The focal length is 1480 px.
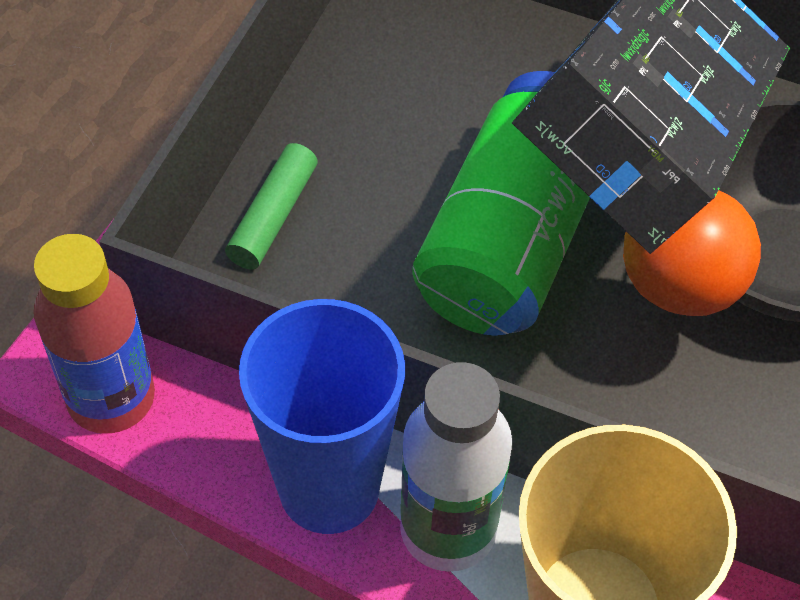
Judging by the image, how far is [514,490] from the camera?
707 mm

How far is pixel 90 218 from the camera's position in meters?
1.546

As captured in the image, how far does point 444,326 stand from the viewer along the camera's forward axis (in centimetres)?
75.3

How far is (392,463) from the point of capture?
0.714 metres

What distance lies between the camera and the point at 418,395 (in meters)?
0.686

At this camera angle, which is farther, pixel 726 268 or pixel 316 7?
pixel 316 7

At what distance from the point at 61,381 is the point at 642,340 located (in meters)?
0.288

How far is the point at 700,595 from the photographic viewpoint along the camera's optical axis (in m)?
0.577

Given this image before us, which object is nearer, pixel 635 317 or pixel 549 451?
pixel 549 451

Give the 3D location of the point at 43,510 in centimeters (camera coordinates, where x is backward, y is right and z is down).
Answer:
(-136.7, -33.0, 19.5)

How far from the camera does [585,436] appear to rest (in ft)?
2.015

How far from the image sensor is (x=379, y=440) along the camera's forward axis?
2.028 ft

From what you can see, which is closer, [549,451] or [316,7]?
[549,451]

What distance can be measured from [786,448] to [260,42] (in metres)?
0.343

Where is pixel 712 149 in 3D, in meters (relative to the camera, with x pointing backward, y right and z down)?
(-0.628, 0.133, -0.064)

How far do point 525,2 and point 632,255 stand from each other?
0.251m

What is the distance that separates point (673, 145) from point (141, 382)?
0.901 feet

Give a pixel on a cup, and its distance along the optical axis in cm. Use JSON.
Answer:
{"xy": [324, 394], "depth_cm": 68.1}
